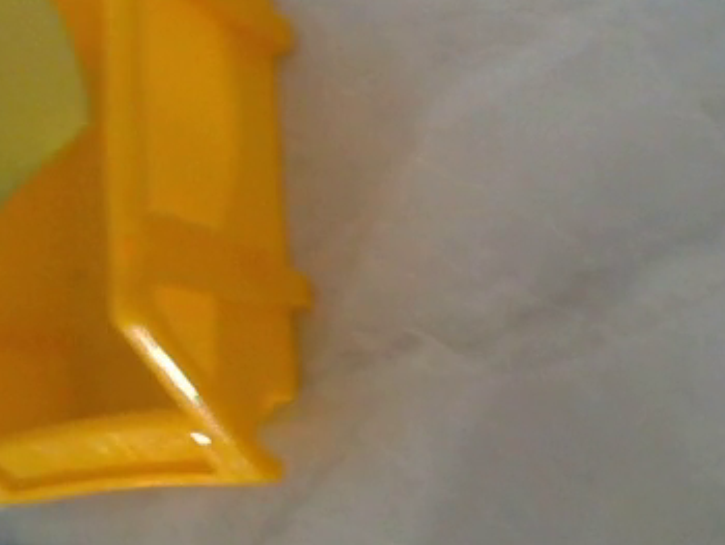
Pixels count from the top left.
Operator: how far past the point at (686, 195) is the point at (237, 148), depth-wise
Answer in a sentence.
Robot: Relative to the point at (686, 195), the point at (237, 148) is further back by 4.8 cm.
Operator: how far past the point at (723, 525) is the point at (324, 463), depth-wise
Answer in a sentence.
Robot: Relative to the point at (723, 525), the point at (324, 463) is further back by 6.0 cm.
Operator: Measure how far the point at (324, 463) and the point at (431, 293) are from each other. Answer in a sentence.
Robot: The segment joining the point at (324, 463) and the point at (431, 293) has a length of 6.2 cm.
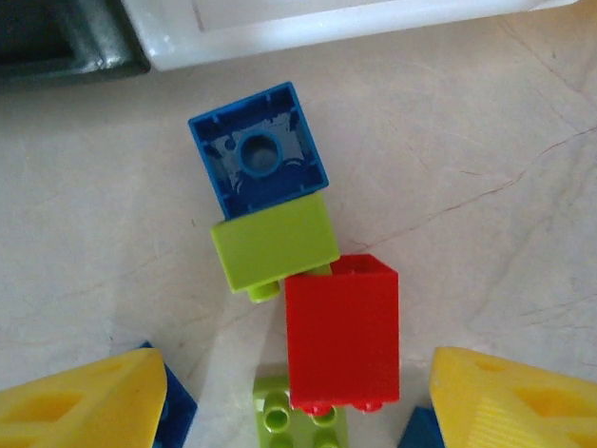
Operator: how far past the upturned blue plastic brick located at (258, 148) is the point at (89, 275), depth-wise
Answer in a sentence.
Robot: Relative to the upturned blue plastic brick located at (258, 148), the point at (89, 275) is further back by 2.1 cm.
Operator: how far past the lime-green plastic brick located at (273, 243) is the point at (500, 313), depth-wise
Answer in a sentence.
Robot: Relative to the lime-green plastic brick located at (273, 243), the point at (500, 313) is further back by 3.8 cm.
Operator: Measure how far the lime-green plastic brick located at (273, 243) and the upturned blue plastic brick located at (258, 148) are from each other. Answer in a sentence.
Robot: The segment joining the lime-green plastic brick located at (273, 243) and the upturned blue plastic brick located at (258, 148) has a length of 2.9 cm.
